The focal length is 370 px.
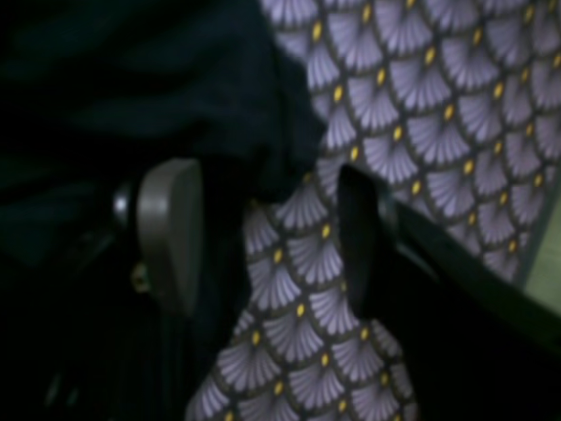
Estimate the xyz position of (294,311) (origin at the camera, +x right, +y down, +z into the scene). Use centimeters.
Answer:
(0.6, 4.9, 17.8)

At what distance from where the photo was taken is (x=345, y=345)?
18.9 cm

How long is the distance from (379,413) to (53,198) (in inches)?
7.48

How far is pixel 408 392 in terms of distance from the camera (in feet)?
0.679

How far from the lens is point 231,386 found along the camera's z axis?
6.68 inches

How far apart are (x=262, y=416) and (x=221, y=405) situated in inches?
0.88

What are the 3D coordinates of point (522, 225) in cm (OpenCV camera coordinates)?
(13.9, 0.8, 21.7)

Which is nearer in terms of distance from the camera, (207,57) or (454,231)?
(207,57)

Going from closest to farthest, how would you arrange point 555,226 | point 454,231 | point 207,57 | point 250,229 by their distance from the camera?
point 207,57, point 250,229, point 454,231, point 555,226

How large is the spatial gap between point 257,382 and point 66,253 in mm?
131

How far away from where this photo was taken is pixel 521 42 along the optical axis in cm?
19.7

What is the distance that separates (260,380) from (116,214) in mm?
128

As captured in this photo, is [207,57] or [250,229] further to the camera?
[250,229]

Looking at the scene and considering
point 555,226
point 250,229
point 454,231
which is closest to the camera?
point 250,229

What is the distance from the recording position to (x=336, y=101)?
173 millimetres

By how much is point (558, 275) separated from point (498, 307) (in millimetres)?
245

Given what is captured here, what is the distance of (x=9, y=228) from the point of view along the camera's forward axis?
4.54 inches

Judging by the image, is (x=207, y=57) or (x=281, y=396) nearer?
(x=207, y=57)

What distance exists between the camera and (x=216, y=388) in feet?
0.548

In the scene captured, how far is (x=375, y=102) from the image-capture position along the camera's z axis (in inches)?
7.03

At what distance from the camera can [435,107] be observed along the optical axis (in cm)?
18.7

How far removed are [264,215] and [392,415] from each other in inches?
5.30

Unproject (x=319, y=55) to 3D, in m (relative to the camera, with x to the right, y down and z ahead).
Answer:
(0.017, -0.069, 0.168)
